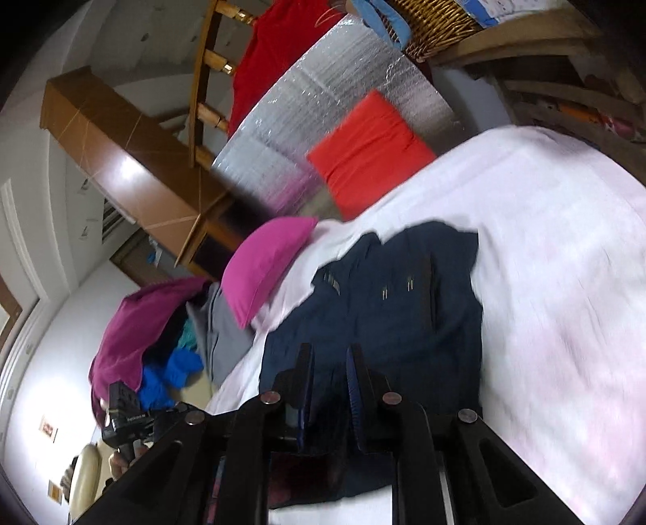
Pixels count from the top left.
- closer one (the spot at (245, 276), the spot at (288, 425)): the spot at (288, 425)
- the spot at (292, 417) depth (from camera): 7.5cm
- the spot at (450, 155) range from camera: 55.3cm
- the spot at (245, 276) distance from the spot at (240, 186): 60.8cm
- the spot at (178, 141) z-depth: 105.4cm
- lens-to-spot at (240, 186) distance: 108.7cm
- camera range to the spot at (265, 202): 115.0cm
